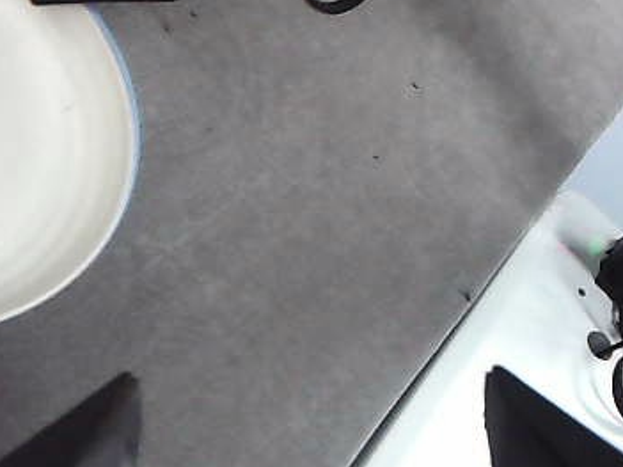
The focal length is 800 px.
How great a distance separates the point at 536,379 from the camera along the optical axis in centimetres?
50.2

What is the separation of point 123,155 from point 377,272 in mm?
191

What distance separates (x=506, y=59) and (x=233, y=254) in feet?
1.034

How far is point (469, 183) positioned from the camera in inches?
21.83

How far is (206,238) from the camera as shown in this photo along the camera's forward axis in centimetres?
44.3

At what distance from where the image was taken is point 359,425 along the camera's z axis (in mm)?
433

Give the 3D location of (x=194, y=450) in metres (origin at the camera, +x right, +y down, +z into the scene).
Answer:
(-0.055, 0.103, 0.388)

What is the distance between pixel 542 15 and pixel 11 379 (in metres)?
0.531

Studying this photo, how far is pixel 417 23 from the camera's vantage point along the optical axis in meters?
0.609

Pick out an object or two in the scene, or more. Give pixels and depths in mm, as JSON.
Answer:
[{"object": "desk", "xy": [354, 164], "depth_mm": 515}]

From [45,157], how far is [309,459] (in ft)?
0.643

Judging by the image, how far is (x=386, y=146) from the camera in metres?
0.535

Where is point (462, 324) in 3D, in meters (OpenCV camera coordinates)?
(0.093, 0.055, 0.497)

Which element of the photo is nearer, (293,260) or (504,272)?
(293,260)

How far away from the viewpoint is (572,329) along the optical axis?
535 millimetres

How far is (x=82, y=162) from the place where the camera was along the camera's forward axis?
354mm

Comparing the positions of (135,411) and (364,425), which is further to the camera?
(364,425)
